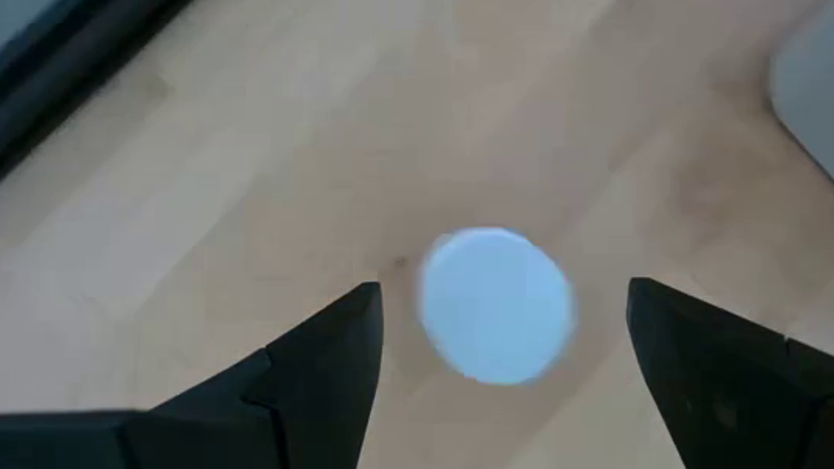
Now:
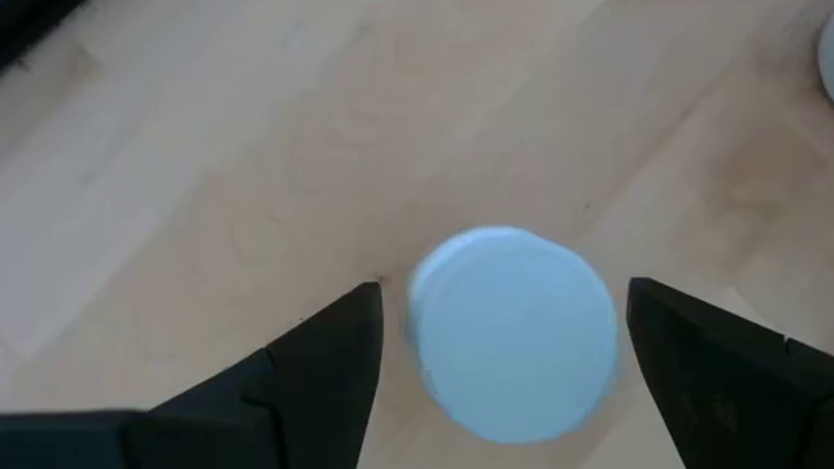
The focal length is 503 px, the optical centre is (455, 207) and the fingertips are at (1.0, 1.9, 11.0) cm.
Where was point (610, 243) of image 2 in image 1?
[588, 237]
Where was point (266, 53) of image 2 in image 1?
[307, 76]
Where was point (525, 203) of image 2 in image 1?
[517, 202]
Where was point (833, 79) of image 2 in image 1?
[777, 102]
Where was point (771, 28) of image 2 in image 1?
[731, 53]
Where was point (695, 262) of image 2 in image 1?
[661, 254]
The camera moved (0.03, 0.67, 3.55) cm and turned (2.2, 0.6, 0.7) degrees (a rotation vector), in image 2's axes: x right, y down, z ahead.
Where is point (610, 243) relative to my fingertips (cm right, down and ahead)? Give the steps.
Same point in image 1: (588, 237)
Lens distortion: small
With the camera's turn undone = (588, 237) rotated by (-2.2, -0.6, -0.7) degrees = (583, 255)
Disparity in x = 583 - 610 = -27 px
Pixels from centre = 583 - 455 = 128 px
Depth = (focal length * move right - pixels from centre * move ahead) / disparity = (503 * 0.03 - 128 * 3.55) / (-27) = (15.09 - 454.4) / (-27) = -439.31 / (-27) = 16.3 cm
Right of the camera = (x - centre x) * depth / focal length = (610 - 455) * 16.3 / 503 = 5.0 cm
Down from the camera = (y - centre y) * depth / focal length = (243 - 207) * 16.3 / 503 = 1.2 cm
Offset = (right, down, depth) - fingertips = (5.0, 1.2, 16.3) - (1.0, 1.9, 11.0) = (4.0, -0.7, 5.3) cm
If I closed now, would that point be between the fingertips? no
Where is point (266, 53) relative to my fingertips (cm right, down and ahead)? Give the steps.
Same point in image 1: (307, 76)
Lens distortion: small
With the camera's turn undone = (307, 76) rotated by (-2.2, -0.6, -0.7) degrees = (301, 98)
Disparity in y = 98 - 53 = 45 px
Pixels from centre = 98 - 207 = -109 px
Depth = (focal length * move down - pixels from centre * move ahead) / disparity = (503 * 0.67 - (-109) * 3.55) / 45 = (337.01 - (-386.95)) / 45 = 723.96 / 45 = 16.1 cm
Right of the camera = (x - centre x) * depth / focal length = (266 - 455) * 16.1 / 503 = -6.0 cm
Down from the camera = (y - centre y) * depth / focal length = (53 - 207) * 16.1 / 503 = -4.9 cm
Offset = (right, down, depth) - fingertips = (-6.0, -4.9, 16.1) - (1.0, 1.9, 11.0) = (-7.0, -6.8, 5.1) cm
If I closed now, would that point be between the fingertips? no
